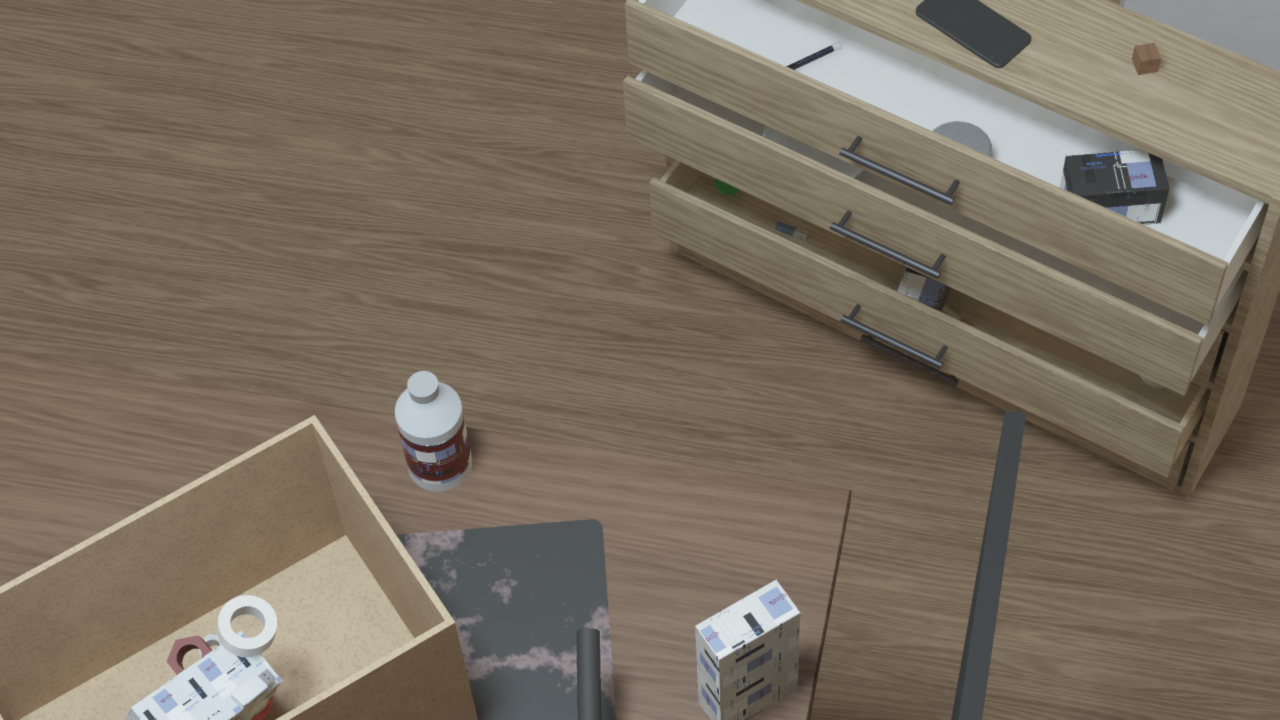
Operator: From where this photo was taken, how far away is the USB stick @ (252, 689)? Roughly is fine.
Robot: 7 ft
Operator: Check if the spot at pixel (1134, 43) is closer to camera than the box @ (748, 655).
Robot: nope
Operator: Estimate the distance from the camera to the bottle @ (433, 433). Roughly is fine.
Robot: 8 ft
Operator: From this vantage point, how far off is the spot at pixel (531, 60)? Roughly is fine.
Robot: 13 ft
